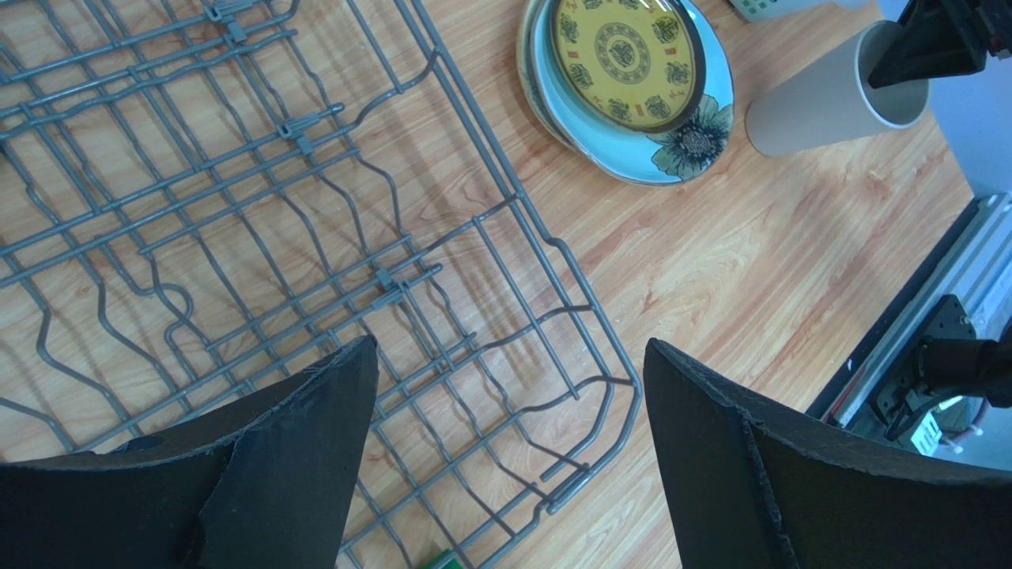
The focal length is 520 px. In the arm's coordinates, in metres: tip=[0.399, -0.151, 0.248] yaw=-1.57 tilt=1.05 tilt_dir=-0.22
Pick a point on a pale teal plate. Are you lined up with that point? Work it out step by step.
Pale teal plate: pixel (642, 160)
Going straight down, the gripper lands at: (396, 357)
Gap right in the image ≈ 0.191 m
Gap up in the image ≈ 0.165 m
Image right, in the arm's axes = (cos(yaw), sin(yaw)) = (cos(-1.57), sin(-1.57)) = (0.001, -1.000)
Image up, in the arm's axes = (-sin(yaw), cos(yaw)) = (1.000, 0.001)
Move = gap right * image right + gap up * image up = 0.191 * (0.001, -1.000) + 0.165 * (1.000, 0.001) = (0.165, -0.191) m
Target = tip + move = (0.399, -0.151) + (0.165, -0.191) = (0.564, -0.342) m
Length of the move = sqrt(0.165^2 + (-0.191)^2) = 0.252 m
Lined up (within 0.02 m)? 0.252 >= 0.02, so no
